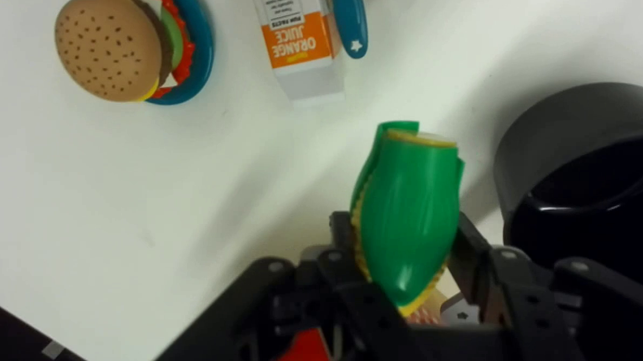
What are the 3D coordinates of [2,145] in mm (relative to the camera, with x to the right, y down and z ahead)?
(-294, -32, 368)

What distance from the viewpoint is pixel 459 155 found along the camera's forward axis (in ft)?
0.96

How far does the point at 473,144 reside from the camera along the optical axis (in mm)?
287

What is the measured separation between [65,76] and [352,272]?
0.32 m

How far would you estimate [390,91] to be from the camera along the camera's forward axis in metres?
0.28

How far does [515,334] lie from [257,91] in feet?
0.82

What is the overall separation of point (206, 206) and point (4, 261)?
28.0 centimetres

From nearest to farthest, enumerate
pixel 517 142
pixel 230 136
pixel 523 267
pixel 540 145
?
pixel 523 267
pixel 540 145
pixel 517 142
pixel 230 136

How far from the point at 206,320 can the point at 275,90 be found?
0.729 feet

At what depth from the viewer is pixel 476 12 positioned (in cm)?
24.8

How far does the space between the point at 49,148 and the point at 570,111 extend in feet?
1.34

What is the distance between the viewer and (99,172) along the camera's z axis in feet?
1.19

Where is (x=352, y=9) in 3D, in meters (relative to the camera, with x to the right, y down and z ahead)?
(0.017, -0.096, 0.225)

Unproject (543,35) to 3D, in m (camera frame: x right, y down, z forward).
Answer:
(0.137, -0.090, 0.248)

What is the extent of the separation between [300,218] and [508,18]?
212mm

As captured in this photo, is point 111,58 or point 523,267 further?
point 111,58

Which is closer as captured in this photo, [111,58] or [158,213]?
[111,58]

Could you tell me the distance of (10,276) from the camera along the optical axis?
0.46m

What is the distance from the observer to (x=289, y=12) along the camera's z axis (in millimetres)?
219

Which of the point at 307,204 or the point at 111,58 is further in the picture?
the point at 307,204

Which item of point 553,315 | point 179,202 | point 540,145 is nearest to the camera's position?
point 553,315

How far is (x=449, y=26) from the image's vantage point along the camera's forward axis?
254 mm

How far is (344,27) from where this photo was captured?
232 millimetres
